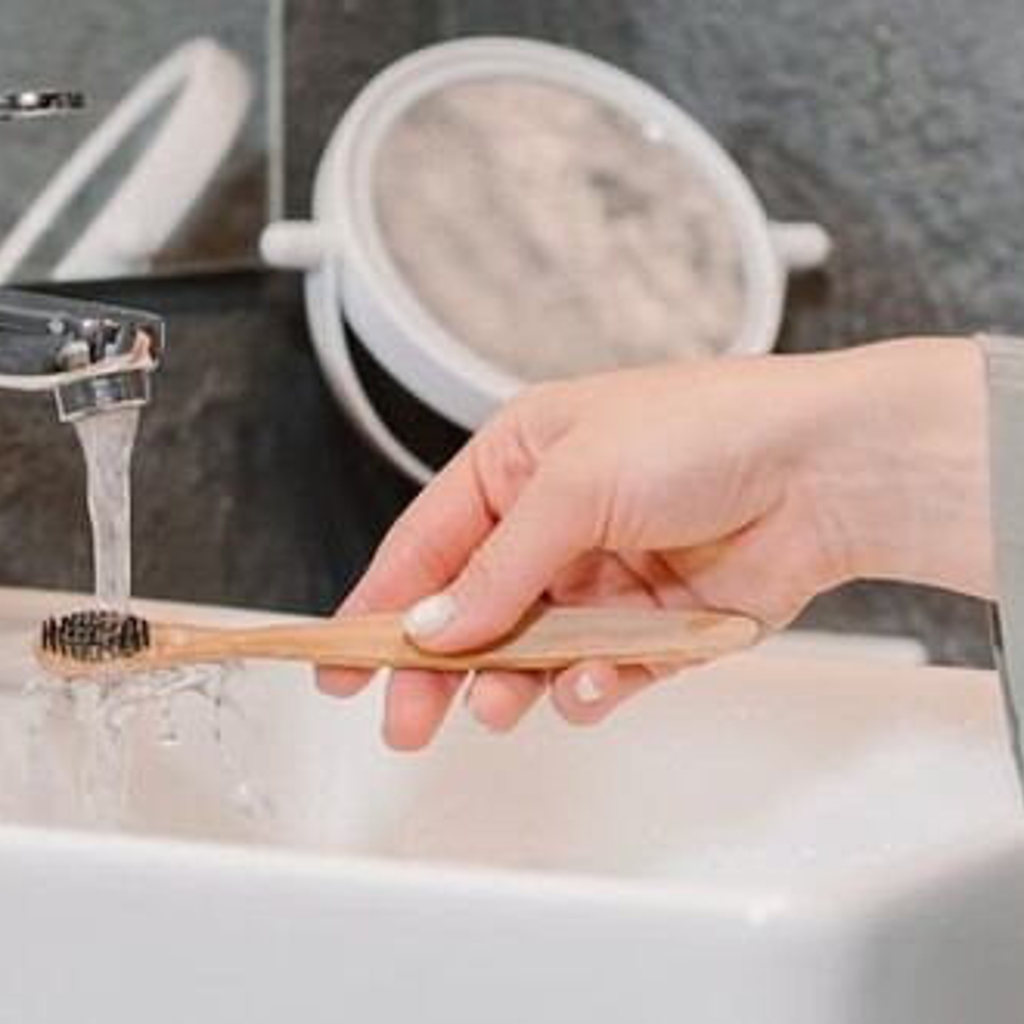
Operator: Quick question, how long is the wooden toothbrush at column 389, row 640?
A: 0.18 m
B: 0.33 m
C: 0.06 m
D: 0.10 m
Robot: A
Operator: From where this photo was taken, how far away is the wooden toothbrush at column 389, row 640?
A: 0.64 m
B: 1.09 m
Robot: B
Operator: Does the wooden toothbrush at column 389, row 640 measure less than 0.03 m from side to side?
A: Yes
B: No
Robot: A
